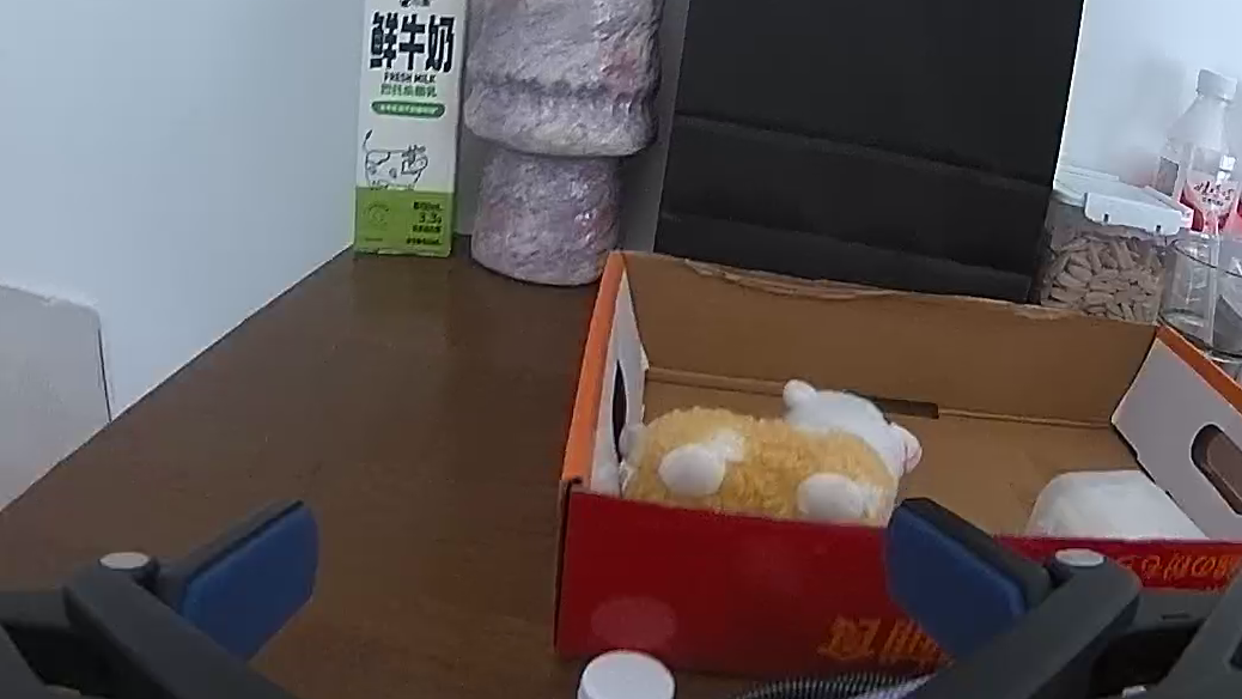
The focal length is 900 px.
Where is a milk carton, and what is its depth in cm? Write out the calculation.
Pixel: (416, 93)
Edge pixels: (359, 89), (462, 96)
Apparent size = sqrt((462 - 359)^2 + (96 - 89)^2) = 103 px
Physical size: about 7.3 cm
Distance from the camera = focal length * physical size / apparent size = 900 * 7.3 / 103 = 63.8 cm
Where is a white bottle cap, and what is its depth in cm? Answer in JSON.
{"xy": [626, 692], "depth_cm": 25.5}
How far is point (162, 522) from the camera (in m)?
0.316
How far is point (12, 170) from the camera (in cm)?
80.0
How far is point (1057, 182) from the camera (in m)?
0.559
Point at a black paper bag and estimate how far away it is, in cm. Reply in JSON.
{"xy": [875, 70], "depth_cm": 53.2}
